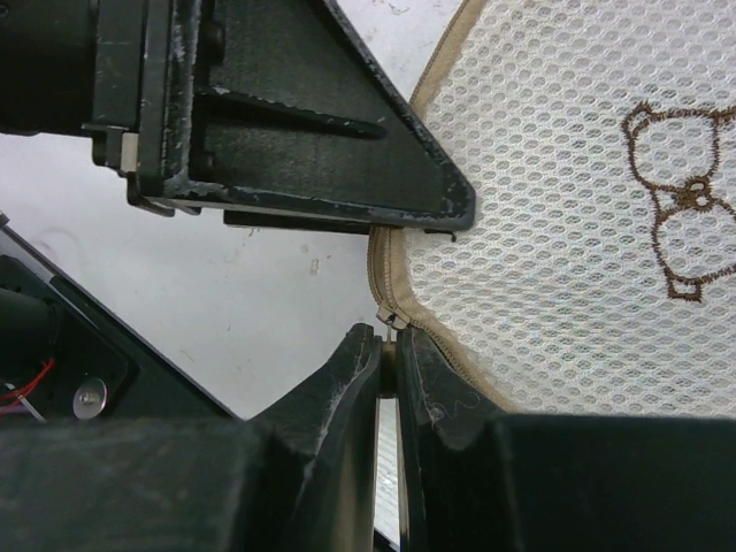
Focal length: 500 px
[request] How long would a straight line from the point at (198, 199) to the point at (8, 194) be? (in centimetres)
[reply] 49.1
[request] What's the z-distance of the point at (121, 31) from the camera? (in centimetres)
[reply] 12.5
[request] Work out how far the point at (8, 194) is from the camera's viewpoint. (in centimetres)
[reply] 49.7
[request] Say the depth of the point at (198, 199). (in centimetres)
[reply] 11.8
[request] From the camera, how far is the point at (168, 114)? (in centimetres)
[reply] 11.5
